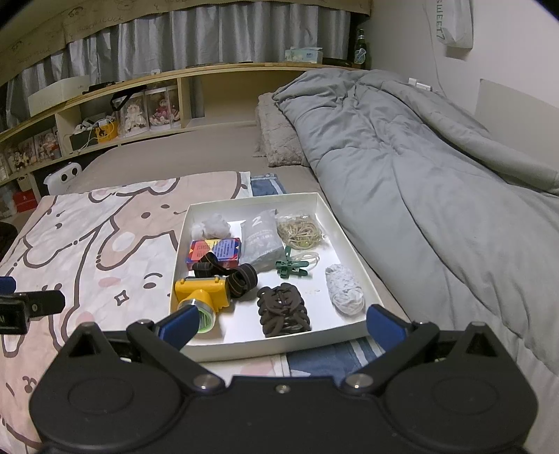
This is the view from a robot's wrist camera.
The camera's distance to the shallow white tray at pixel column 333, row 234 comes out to 476 mm.
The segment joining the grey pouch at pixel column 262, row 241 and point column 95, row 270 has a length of 336 mm.
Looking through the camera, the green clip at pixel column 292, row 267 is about 409 mm away.
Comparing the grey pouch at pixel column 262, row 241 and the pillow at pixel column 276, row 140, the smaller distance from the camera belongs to the grey pouch.
